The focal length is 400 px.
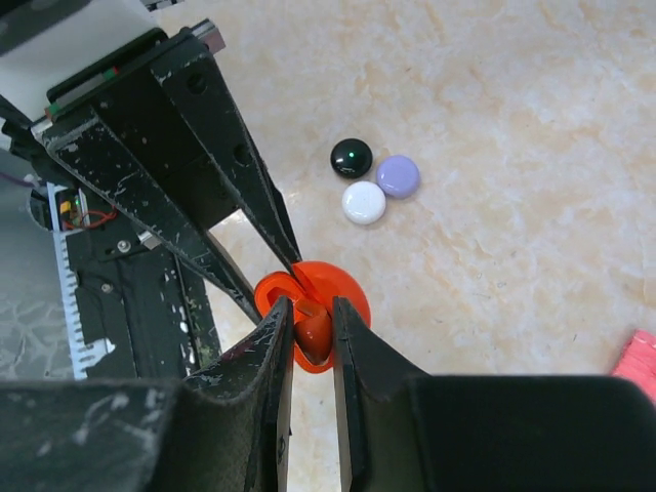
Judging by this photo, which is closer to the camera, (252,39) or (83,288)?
(83,288)

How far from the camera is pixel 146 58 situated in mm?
143

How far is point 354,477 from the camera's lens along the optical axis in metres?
0.068

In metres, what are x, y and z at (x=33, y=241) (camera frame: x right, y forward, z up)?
(-0.345, 0.465, 0.009)

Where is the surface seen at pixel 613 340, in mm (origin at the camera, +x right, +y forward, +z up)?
(300, 417, -96)

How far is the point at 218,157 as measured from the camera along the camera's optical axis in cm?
16.1

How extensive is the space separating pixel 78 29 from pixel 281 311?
118mm

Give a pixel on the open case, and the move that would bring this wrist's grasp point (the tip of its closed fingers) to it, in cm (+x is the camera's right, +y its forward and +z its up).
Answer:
[346,289], offset (1.1, 1.0, 0.4)

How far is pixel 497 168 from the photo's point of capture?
470mm

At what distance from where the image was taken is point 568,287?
43.3 cm

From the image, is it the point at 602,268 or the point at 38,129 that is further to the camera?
the point at 602,268

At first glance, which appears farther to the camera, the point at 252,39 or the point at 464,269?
the point at 252,39

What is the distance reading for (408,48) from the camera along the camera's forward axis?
0.517 m

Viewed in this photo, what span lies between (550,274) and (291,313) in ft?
1.319

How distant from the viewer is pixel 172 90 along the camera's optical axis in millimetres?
142

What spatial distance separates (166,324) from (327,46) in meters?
0.399

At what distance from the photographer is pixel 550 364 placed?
0.413 metres

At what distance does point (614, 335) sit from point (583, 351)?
0.038 metres
